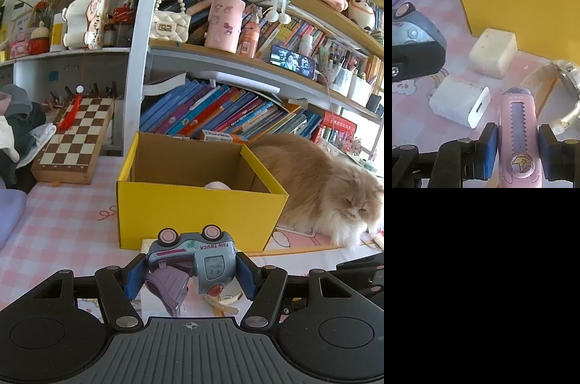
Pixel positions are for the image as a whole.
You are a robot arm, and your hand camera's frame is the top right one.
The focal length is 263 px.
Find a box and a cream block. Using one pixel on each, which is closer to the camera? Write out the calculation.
Box: pixel (560, 16), depth ≈ 25.7 cm
Cream block: pixel (493, 53), depth ≈ 29.8 cm
Comparison: 25.7 < 29.8
Closer: box
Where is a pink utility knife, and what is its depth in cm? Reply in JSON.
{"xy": [520, 143], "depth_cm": 12.7}
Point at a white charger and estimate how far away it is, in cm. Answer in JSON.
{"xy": [460, 103], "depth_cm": 25.8}
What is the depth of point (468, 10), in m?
0.32
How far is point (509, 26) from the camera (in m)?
0.31
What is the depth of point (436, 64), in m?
0.14
